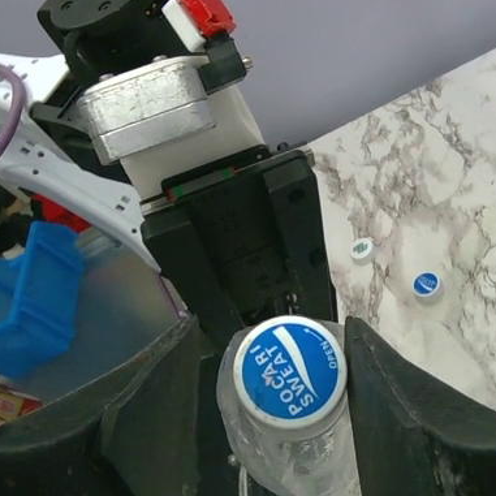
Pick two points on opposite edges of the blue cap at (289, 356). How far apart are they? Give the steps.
Physical size ≈ 2.7 cm
Edges: (289, 316), (289, 428)
Size in the image = 428 - 316 = 112 px
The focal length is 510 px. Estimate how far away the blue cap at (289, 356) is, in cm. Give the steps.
Distance = focal length * physical size / size in the image = 510 * 2.7 / 112 = 12.3 cm
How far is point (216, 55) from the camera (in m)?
0.17
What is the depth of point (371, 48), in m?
0.70
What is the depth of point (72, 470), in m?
0.06
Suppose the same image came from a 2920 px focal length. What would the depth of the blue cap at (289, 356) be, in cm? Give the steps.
Distance = focal length * physical size / size in the image = 2920 * 2.7 / 112 = 70.4 cm
